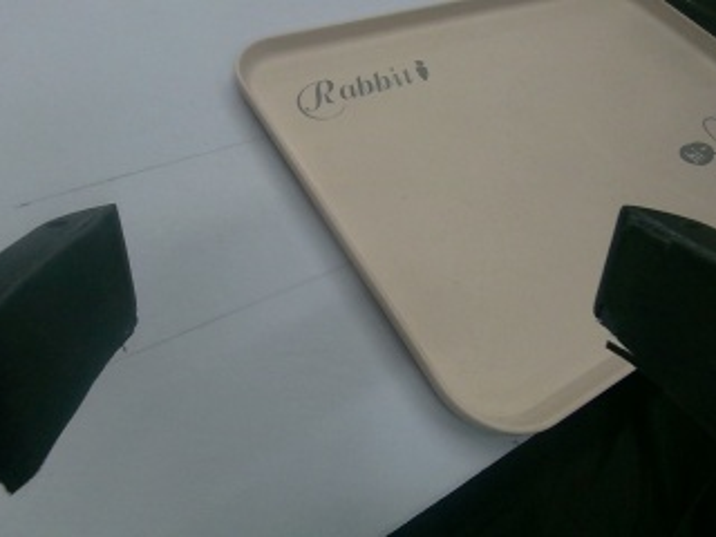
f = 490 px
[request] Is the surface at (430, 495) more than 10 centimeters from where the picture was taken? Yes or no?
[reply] Yes.
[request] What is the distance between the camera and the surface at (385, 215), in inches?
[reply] 9.9
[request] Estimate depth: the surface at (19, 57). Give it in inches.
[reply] 10.2
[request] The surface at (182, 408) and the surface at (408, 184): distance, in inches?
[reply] 6.3
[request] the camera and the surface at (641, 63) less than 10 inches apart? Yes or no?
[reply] No.
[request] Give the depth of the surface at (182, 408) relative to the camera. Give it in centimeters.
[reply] 18.2
